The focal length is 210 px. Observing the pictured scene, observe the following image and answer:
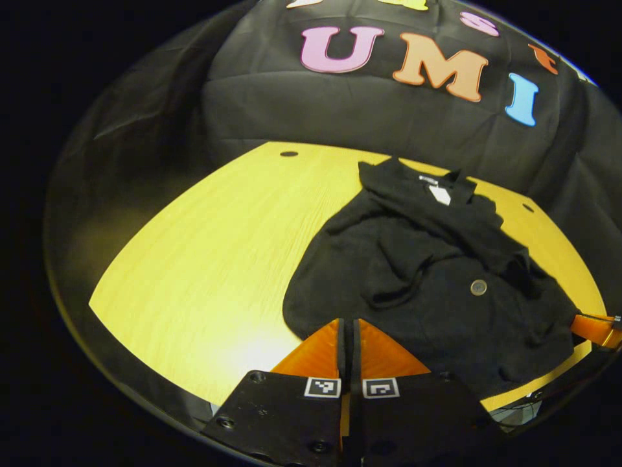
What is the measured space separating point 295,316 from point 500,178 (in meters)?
0.89

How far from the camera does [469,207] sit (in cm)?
30.5

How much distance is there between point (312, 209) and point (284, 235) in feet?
0.25

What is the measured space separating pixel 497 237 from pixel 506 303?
0.12 metres

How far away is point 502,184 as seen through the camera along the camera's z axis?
53.2cm

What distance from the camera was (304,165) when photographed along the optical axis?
49.2 cm

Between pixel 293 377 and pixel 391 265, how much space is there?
189 mm

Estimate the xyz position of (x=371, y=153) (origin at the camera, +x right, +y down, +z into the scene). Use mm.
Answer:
(190, -303, 610)

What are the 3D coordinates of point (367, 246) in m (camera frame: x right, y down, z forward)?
(0.072, 0.019, 0.252)

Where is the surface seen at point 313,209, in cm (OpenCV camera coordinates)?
(0.3, -4.5, 33.4)

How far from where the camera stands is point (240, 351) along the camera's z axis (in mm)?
153

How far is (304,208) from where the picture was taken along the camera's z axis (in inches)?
13.22

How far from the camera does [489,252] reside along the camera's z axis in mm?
208

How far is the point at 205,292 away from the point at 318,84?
770 millimetres

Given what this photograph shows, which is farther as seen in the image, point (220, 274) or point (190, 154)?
point (190, 154)

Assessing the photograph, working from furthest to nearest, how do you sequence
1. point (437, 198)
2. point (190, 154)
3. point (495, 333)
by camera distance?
point (190, 154) → point (437, 198) → point (495, 333)

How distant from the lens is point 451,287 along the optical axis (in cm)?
19.1

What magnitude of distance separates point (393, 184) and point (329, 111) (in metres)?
0.47

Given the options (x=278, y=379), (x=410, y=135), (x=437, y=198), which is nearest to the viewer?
(x=278, y=379)

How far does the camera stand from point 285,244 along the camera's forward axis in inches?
10.61

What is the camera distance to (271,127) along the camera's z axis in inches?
27.61

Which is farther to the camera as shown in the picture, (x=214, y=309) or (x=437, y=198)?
(x=437, y=198)

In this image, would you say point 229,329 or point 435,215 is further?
point 435,215
